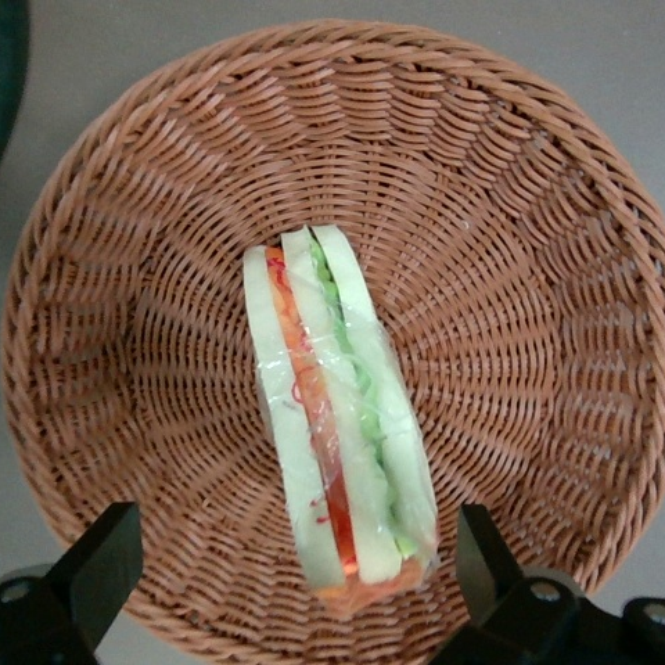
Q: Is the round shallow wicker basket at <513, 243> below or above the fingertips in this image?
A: Above.
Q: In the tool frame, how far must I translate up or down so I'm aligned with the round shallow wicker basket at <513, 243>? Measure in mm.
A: 82mm up.
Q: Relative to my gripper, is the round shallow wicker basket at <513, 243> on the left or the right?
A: Right.
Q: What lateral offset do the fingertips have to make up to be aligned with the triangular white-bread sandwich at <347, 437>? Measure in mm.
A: 14mm right.
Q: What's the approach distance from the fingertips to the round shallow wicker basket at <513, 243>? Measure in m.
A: 0.107m.
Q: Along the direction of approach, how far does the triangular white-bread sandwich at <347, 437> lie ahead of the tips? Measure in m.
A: 0.020m.
